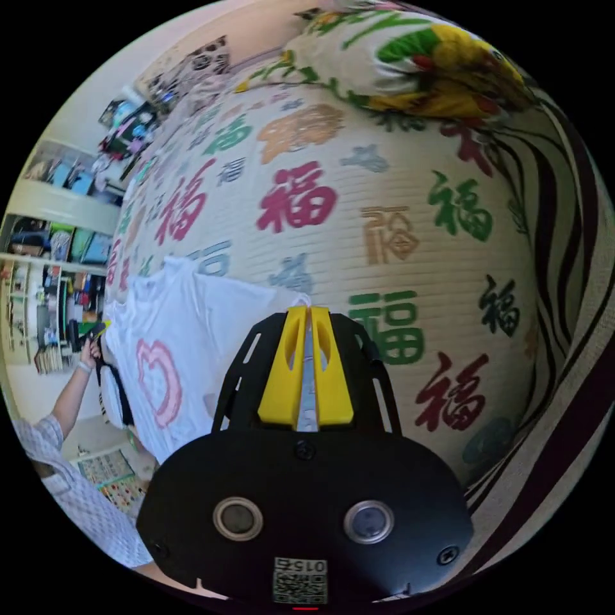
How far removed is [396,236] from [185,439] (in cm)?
51.1

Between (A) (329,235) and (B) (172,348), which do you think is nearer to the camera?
(A) (329,235)

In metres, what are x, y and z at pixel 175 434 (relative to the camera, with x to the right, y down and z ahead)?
(-0.303, 0.274, 0.282)

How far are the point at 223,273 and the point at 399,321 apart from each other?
0.758ft

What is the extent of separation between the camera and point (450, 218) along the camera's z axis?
0.16m

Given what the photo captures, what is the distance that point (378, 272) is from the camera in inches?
7.14

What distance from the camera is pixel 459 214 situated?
152 mm

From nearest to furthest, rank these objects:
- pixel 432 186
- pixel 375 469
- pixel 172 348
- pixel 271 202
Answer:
pixel 375 469 < pixel 432 186 < pixel 271 202 < pixel 172 348

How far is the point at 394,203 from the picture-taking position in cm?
17.5

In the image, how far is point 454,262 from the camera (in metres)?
0.16

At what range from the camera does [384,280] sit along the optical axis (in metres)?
0.18

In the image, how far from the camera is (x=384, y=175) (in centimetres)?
17.6

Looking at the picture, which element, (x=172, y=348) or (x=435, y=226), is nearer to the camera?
(x=435, y=226)

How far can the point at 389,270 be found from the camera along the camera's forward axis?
0.586 feet

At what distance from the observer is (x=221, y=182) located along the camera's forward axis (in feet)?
0.82

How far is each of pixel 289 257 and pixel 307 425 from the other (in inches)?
8.12

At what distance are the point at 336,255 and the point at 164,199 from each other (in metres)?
0.48

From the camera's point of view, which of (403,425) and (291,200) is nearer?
(403,425)

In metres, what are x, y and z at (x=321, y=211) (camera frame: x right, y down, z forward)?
(0.014, -0.122, 0.198)

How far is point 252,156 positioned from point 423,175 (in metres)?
0.28

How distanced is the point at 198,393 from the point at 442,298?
368 mm

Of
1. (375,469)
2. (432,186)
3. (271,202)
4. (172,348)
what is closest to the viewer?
(375,469)

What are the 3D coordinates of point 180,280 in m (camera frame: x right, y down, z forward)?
(-0.224, -0.055, 0.263)
